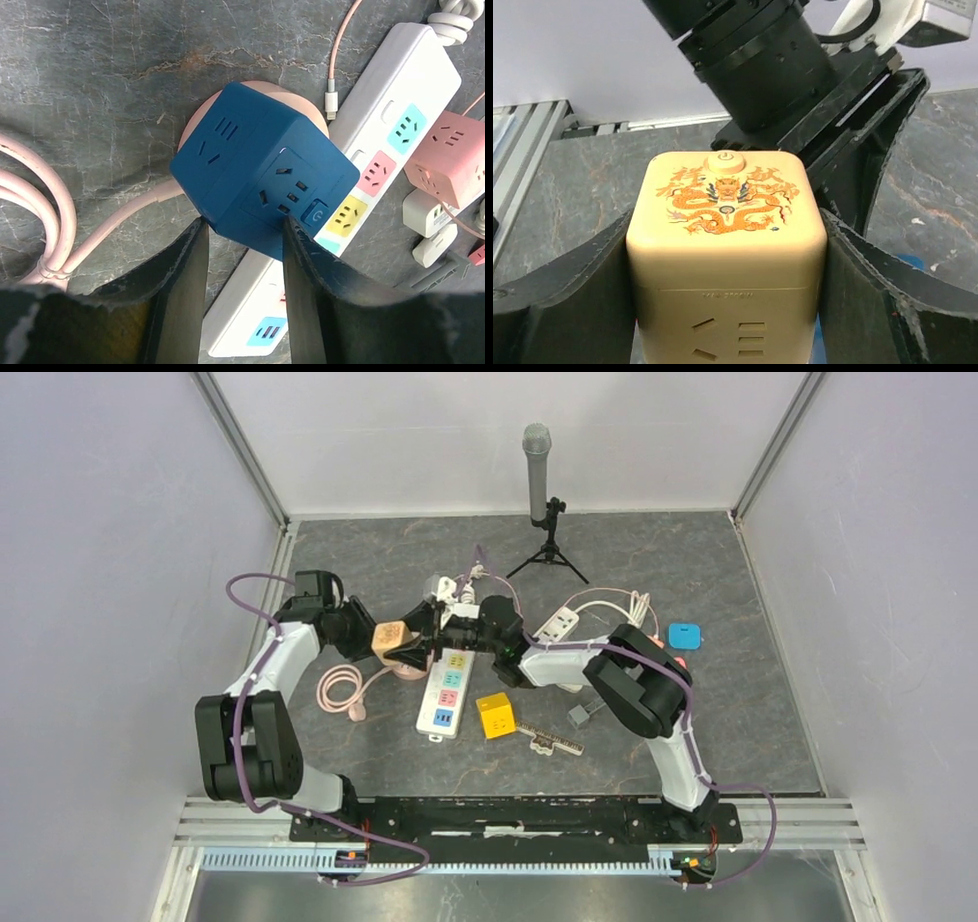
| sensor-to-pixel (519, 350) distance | 6.3 cm |
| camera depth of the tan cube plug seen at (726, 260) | 11.1 cm |
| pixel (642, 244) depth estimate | 11.2 cm |
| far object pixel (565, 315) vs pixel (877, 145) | pixel (877, 145) |
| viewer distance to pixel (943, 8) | 20.4 cm |
